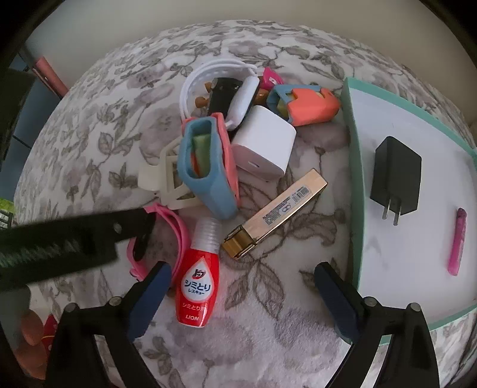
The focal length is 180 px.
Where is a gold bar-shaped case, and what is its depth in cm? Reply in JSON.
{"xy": [247, 235], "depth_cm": 11.2}
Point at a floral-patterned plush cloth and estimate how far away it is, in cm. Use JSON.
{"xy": [269, 334], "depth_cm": 10.9}
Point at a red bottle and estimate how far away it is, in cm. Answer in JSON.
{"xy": [197, 286], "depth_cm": 10.7}
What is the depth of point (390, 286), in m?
0.102
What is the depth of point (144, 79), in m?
0.210
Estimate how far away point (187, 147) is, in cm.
7.7
